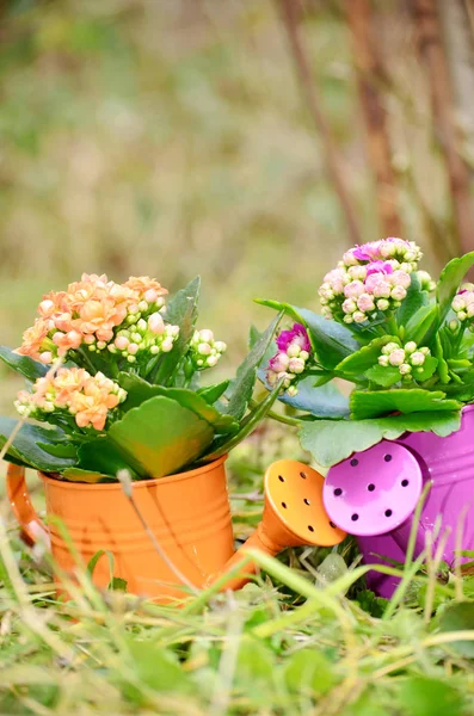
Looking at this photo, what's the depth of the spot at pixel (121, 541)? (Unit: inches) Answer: 25.9 inches.
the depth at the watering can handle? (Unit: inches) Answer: 28.5 inches.
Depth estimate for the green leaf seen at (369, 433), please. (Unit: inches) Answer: 25.3 inches.
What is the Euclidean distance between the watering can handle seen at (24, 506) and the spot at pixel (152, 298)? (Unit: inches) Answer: 6.1 inches.
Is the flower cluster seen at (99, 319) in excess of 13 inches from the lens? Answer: Yes.
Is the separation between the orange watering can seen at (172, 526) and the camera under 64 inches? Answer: Yes.
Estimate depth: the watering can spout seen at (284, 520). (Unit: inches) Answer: 25.8 inches.
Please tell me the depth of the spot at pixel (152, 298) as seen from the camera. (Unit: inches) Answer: 26.1 inches.
